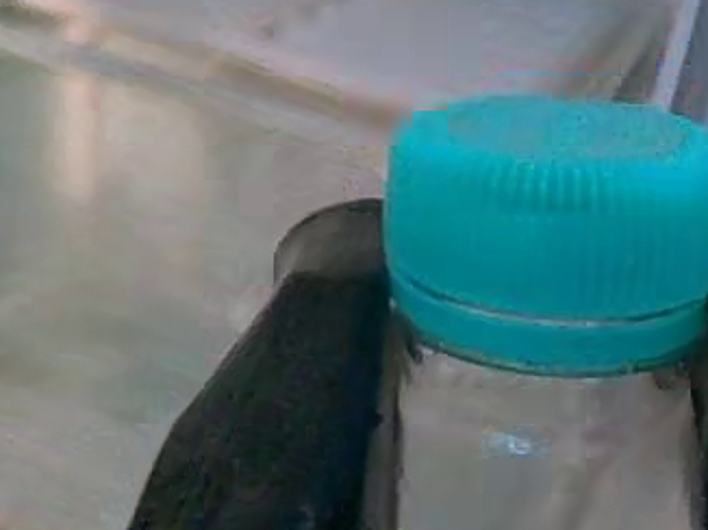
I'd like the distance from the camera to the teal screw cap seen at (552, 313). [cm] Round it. Around 7 cm.
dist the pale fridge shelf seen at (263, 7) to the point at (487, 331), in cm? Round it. Around 29 cm.
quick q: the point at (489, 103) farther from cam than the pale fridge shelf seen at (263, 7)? No.
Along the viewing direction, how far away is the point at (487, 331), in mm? Around 70 mm.
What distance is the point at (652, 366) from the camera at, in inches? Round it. Around 3 in.
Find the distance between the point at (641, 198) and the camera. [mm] Around 64 mm.
